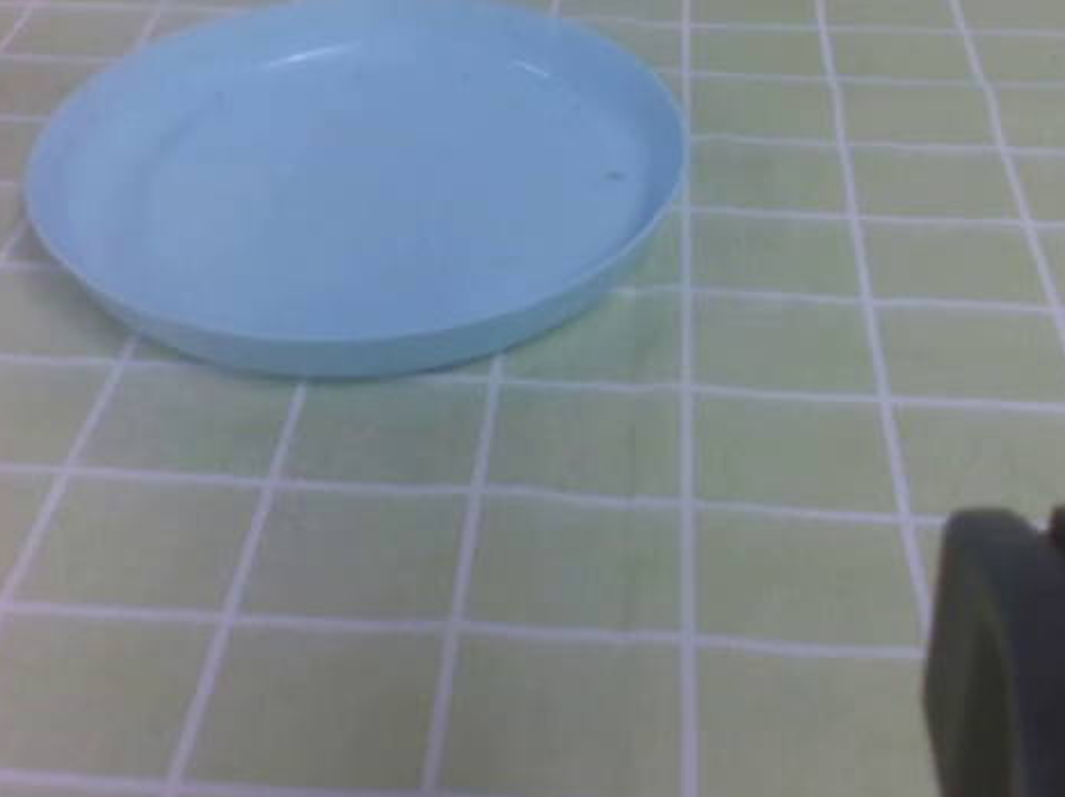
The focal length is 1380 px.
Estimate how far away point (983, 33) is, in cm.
50.7
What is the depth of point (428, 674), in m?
0.29
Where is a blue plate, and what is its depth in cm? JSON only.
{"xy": [353, 181], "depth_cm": 43.1}
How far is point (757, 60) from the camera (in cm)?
49.4
